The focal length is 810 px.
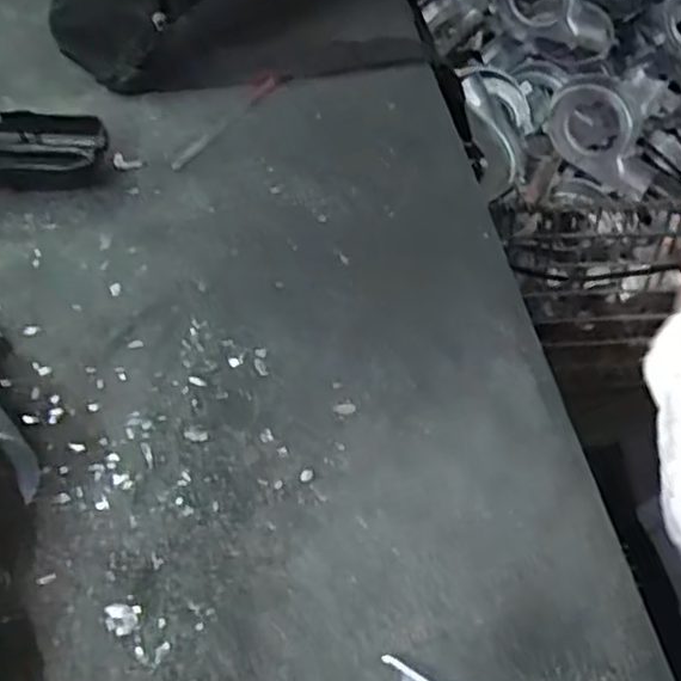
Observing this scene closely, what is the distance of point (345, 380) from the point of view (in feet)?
1.378

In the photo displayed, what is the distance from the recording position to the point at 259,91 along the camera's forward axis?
1.891 ft

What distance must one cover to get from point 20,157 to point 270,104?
0.528 ft

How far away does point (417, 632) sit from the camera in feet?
1.096

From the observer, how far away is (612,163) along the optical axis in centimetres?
116.0

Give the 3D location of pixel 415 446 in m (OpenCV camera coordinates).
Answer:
(0.037, 0.052, 0.390)

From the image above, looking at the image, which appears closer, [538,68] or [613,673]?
[613,673]

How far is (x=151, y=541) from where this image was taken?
0.371 metres

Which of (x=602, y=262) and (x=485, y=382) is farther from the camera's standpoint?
(x=602, y=262)

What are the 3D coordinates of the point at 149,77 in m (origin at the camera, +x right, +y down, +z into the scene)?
(-0.126, -0.178, 0.575)

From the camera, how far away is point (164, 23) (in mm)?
605

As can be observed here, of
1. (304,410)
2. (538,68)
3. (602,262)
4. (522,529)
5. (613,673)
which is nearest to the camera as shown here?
(613,673)

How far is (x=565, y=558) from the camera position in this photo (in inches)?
13.67

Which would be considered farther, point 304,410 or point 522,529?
point 304,410

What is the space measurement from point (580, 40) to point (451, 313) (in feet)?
3.135

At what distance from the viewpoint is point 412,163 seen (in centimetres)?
53.0

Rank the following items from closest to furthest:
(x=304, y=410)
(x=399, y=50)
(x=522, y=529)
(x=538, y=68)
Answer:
(x=522, y=529), (x=304, y=410), (x=399, y=50), (x=538, y=68)

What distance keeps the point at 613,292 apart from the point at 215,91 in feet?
2.049

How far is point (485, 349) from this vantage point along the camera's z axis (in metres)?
0.425

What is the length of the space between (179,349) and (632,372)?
2.631ft

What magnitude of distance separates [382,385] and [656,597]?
0.610 ft

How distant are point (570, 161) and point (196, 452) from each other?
0.919m

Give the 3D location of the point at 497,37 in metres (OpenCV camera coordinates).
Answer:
(0.252, -0.480, 1.269)
